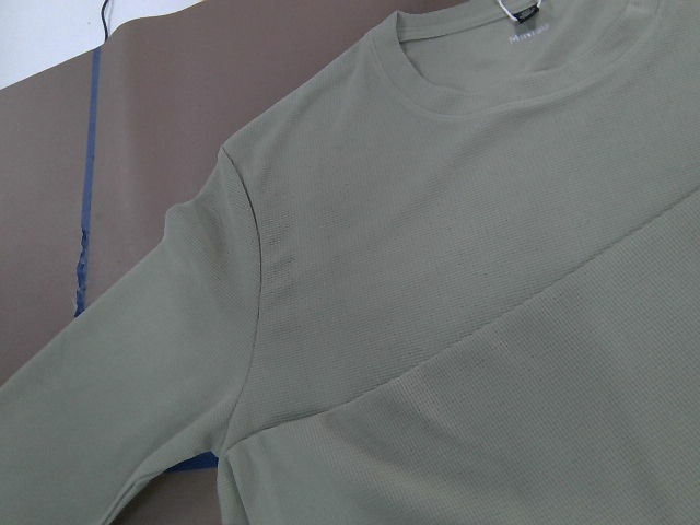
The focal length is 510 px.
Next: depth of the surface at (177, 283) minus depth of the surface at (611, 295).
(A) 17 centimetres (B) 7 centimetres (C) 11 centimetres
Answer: C
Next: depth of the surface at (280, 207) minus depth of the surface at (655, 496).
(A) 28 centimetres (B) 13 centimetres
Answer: B
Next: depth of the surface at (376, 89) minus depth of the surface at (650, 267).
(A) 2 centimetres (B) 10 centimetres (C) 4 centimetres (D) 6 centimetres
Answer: B
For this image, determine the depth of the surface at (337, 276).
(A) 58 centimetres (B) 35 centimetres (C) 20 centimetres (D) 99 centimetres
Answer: B
